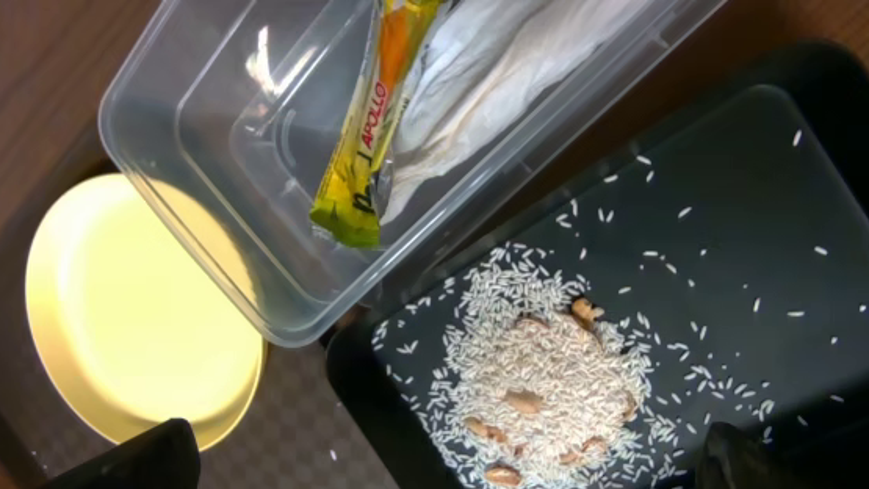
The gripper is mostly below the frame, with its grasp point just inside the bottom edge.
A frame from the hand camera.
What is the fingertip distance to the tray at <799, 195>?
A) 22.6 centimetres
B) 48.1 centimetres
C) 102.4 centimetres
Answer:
A
